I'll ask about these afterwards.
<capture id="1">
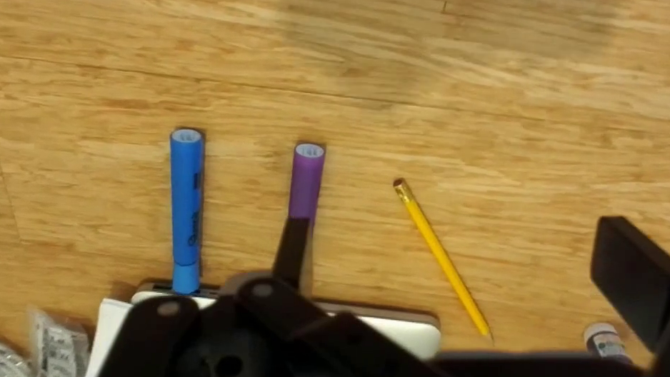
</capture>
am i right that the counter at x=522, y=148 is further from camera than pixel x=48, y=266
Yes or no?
No
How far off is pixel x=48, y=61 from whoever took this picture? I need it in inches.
About 11.9 inches
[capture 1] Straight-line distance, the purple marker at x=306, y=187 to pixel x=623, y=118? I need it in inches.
About 7.2 inches
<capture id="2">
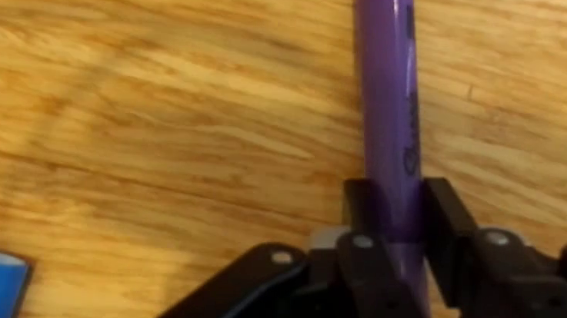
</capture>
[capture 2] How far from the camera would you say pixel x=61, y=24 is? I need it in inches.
About 7.6 inches
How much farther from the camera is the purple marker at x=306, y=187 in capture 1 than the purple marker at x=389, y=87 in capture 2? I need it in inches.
5.5 inches
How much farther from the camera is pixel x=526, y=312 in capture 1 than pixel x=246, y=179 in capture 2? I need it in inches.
6.8 inches
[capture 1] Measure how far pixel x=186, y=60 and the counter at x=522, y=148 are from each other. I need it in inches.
About 7.8 inches
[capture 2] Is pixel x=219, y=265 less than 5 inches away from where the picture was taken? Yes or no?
No
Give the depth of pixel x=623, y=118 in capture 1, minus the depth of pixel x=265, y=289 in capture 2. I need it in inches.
6.9 inches
